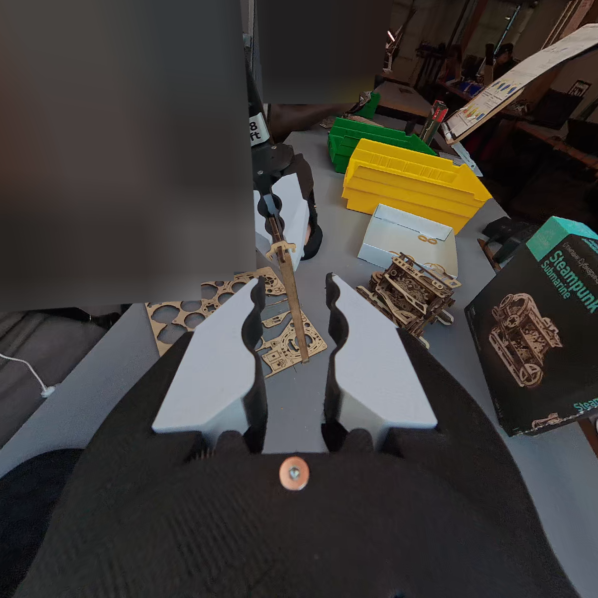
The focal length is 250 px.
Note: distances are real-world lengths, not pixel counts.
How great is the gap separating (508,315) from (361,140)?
557 millimetres

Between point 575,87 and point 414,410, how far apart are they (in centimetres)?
588.8

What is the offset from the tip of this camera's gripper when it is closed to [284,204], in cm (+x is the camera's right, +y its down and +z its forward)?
(-1.0, -6.6, 5.6)

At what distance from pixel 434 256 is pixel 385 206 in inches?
6.01

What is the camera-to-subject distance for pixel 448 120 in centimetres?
108.2

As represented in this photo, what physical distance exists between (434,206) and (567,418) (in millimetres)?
443

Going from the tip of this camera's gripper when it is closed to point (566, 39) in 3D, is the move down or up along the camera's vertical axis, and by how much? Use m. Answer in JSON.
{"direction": "up", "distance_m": 0.847}

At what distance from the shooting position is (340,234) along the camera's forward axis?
51.5 cm

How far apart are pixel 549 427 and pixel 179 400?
373mm

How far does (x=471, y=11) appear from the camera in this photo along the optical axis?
443.3cm

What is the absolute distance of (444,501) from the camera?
46 millimetres

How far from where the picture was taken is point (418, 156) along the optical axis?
0.652 m

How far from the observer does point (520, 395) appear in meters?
0.274

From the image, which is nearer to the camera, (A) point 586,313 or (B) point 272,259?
(B) point 272,259

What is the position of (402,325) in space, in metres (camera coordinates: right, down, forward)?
(0.136, 0.034, 0.330)

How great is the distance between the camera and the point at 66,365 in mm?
301

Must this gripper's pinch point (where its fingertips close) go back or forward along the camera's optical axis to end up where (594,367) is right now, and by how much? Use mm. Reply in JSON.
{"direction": "forward", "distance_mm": 60}

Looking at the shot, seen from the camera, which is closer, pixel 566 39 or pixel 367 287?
pixel 367 287

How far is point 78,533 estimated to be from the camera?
46 mm

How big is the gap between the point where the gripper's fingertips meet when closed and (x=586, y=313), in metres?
0.277

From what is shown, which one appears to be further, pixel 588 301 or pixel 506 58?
pixel 506 58

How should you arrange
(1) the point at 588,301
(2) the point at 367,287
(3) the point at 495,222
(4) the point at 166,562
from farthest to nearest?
(3) the point at 495,222 → (2) the point at 367,287 → (1) the point at 588,301 → (4) the point at 166,562

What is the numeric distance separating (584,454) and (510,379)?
0.368 ft

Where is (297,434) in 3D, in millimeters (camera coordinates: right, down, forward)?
(-1, 135, 249)

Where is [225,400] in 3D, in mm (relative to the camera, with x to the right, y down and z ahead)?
(-20, 28, 69)

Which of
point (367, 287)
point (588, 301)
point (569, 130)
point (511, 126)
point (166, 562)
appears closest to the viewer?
point (166, 562)

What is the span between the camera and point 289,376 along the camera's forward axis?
0.289 meters
